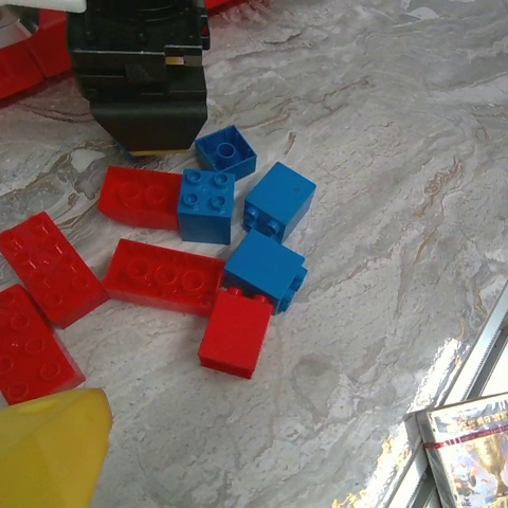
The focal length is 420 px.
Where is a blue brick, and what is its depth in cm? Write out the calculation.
Location: (206, 191)
Edges: (202, 241), (208, 171)
Size in the image = sqrt((208 - 202)^2 + (241 - 171)^2) = 70 px
Physical size: about 4.5 cm
Depth = focal length * physical size / size in the image = 420 * 4.5 / 70 = 27.0 cm
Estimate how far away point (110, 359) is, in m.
0.238
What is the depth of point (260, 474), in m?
0.228
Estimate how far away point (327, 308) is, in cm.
27.5
